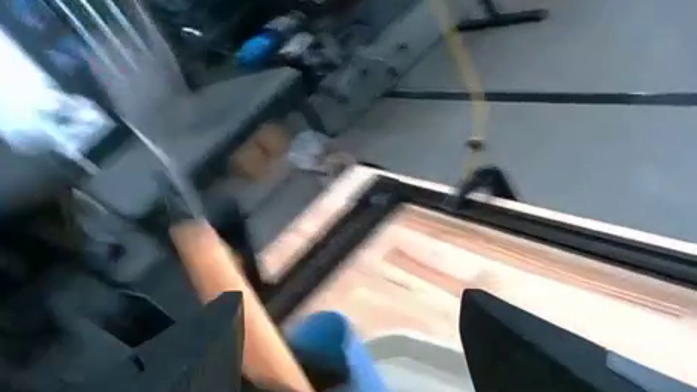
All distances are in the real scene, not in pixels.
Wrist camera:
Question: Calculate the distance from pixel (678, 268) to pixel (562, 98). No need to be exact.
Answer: 2231 millimeters

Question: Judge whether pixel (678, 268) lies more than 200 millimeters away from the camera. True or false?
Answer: True

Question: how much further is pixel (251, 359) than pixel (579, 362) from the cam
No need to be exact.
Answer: 80 millimeters

